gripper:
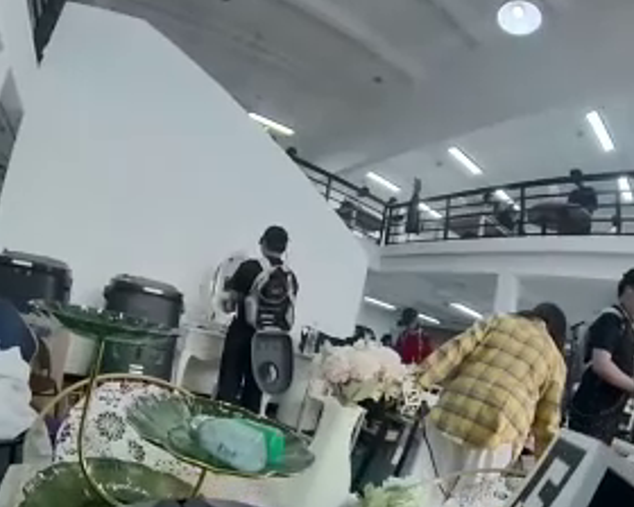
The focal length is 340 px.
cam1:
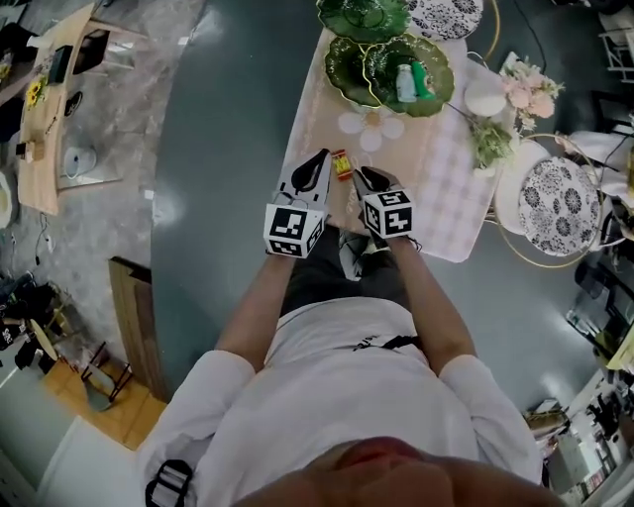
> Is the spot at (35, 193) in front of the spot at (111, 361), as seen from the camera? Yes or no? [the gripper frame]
No
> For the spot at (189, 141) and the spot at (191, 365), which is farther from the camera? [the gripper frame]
spot at (189, 141)
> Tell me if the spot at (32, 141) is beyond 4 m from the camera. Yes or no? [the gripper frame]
No
